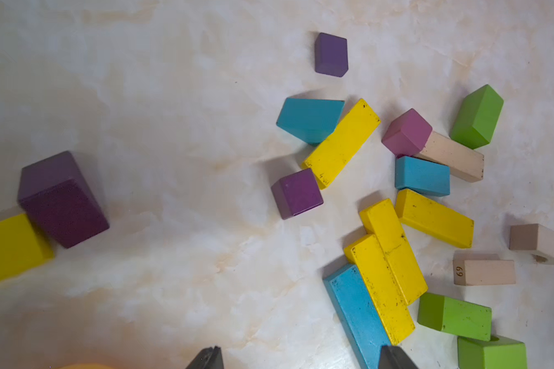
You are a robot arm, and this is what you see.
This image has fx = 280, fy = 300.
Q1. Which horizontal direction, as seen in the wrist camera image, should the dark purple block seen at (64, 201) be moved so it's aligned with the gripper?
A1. right

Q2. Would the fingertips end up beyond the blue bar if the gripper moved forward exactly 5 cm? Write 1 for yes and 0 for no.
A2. 0

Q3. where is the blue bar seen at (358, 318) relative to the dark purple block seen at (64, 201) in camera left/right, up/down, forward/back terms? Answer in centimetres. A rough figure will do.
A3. 19 cm to the right / 9 cm down / 7 cm forward

